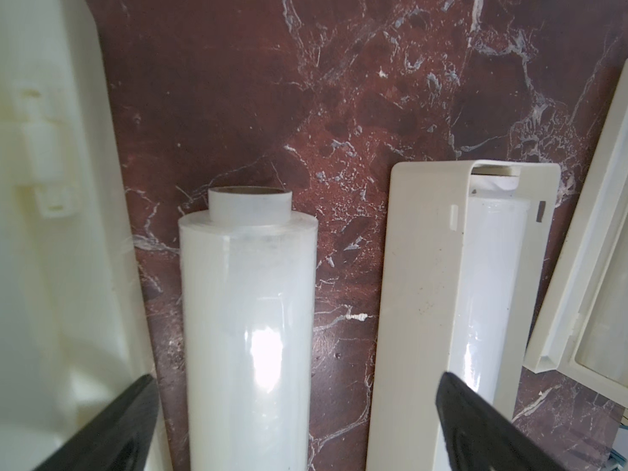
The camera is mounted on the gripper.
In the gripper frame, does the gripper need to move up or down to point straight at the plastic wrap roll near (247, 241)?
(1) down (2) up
(2) up
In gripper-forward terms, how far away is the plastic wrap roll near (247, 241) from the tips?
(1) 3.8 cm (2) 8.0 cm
(1) 3.8 cm
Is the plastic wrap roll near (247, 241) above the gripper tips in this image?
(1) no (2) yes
(2) yes
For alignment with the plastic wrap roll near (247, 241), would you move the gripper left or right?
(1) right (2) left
(2) left
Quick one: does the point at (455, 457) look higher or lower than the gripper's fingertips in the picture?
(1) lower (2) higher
(1) lower
